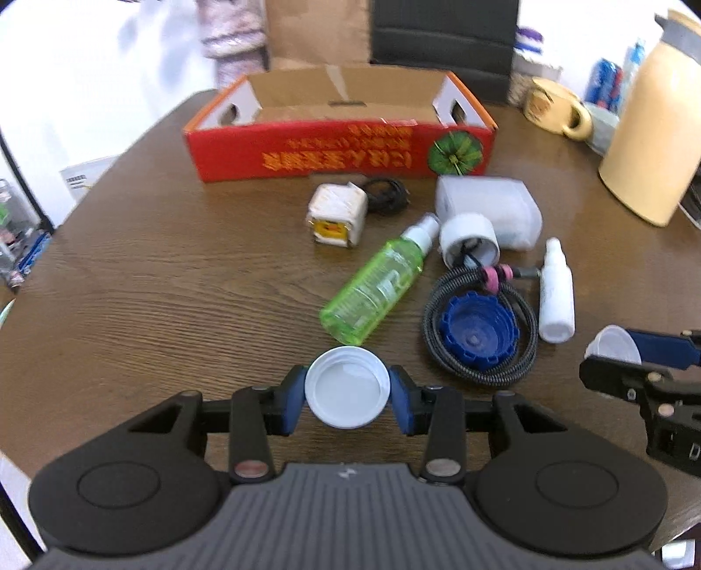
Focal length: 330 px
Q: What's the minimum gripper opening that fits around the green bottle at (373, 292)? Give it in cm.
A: 3 cm
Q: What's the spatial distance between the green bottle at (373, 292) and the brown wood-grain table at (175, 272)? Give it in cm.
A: 18 cm
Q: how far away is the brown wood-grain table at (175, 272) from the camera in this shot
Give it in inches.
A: 10 in
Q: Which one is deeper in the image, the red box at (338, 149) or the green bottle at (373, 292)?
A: the red box
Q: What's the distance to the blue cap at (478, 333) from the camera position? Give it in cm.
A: 21 cm
